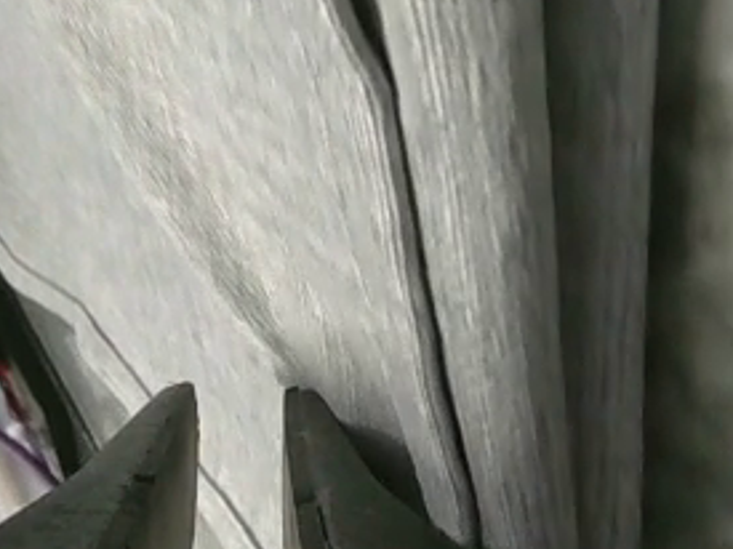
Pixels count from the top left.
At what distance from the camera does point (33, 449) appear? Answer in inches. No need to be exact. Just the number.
20
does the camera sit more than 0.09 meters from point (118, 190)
yes
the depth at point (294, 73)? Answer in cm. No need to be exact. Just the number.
11
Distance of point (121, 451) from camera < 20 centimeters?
yes
